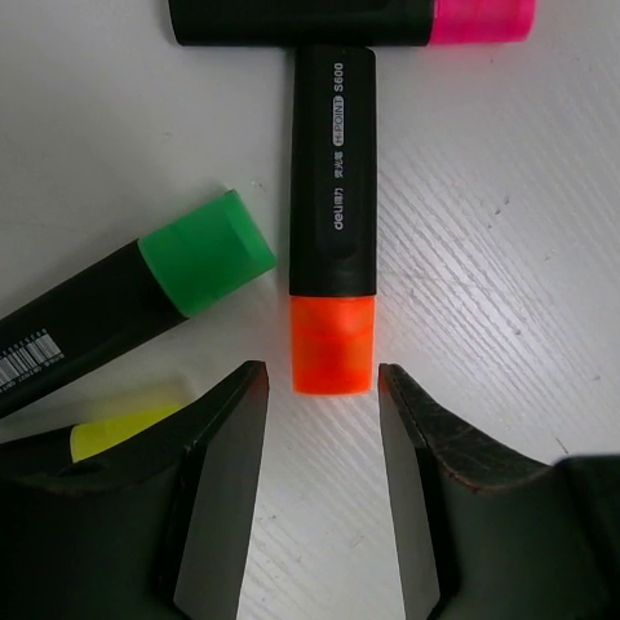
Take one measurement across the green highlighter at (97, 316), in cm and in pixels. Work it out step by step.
True size ≈ 2.6 cm
Endpoints: (74, 275), (120, 355)
Size in the image = √((120 - 74)² + (355 - 275)²) = 92 px
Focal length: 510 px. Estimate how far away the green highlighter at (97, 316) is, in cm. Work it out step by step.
Depth = focal length × true size / size in the image = 510 × 2.6 / 92 = 14.4 cm
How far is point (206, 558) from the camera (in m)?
0.084
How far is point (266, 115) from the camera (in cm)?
15.4
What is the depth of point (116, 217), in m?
0.152
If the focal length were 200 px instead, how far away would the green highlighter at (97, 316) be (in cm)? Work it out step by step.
Depth = focal length × true size / size in the image = 200 × 2.6 / 92 = 5.7 cm
